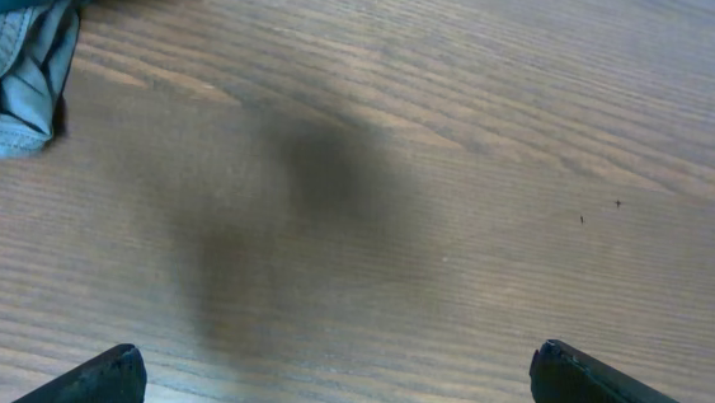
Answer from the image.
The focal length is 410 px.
EE vertical move in image to aim at the fabric at column 1, row 52: Up
the fabric at column 1, row 52 offset from the jaw tips along pointing direction: 15.6 cm
lateral correction for the fabric at column 1, row 52: Left
